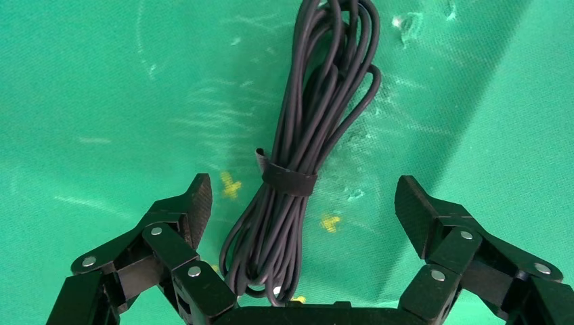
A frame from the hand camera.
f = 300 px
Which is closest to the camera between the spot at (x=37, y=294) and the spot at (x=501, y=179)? spot at (x=501, y=179)
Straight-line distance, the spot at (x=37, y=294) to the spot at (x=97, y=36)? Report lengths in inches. 6.8
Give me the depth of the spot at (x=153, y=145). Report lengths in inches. 6.6
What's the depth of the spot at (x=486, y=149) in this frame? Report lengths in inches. 6.4
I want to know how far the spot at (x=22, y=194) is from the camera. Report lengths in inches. 7.0
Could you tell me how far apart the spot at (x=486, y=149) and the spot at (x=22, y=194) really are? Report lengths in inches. 10.8
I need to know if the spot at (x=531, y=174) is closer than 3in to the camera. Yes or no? no
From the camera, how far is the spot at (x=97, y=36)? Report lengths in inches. 6.1
